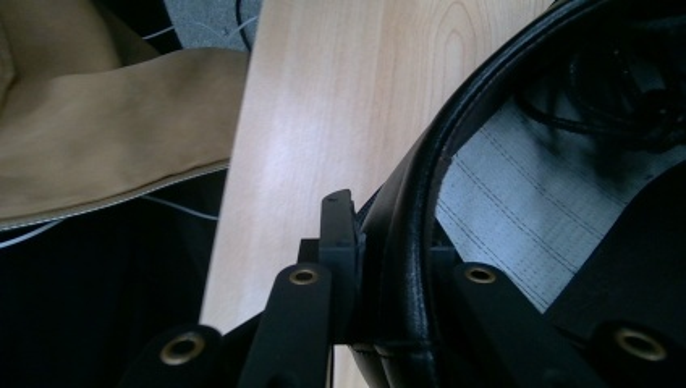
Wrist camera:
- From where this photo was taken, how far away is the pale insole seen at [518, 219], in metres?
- 0.194 m
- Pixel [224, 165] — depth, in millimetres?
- 235 mm
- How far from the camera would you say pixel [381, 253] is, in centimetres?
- 7.8 cm
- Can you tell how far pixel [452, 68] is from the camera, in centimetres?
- 21.6 cm
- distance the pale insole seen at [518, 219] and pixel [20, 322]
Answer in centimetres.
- 28.2 cm
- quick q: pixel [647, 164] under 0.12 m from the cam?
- Nope
